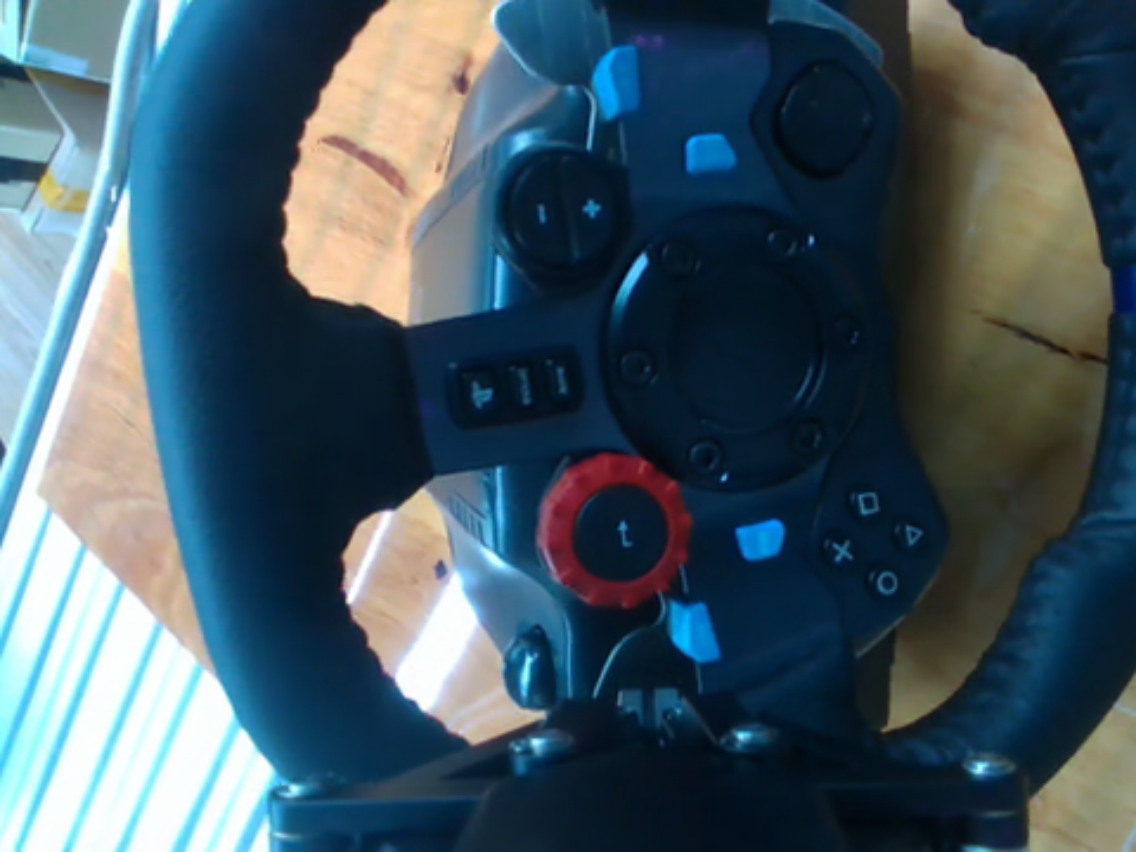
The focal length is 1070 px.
gripper aperture needed for the red knob in mm?
=> About 37 mm
Not the pixel distance, the real one: how far is the red knob at column 616, row 521 from the steering wheel at column 306, row 439 in mm?
=> About 73 mm
Estimate how far from the lens the steering wheel is. (Unit: mm)
=> About 219 mm
